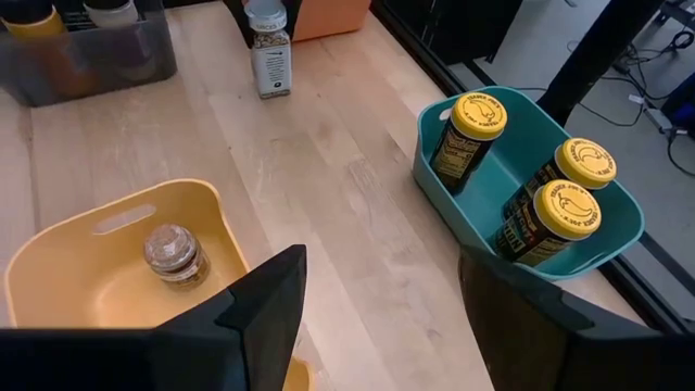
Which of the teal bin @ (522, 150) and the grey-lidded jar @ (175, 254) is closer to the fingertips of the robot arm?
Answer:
the grey-lidded jar
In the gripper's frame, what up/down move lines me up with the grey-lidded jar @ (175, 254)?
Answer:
down: 0.080 m
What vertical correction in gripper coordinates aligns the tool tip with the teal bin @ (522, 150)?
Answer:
down: 0.036 m
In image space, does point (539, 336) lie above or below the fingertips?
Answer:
below
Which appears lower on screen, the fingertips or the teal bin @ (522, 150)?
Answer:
the fingertips
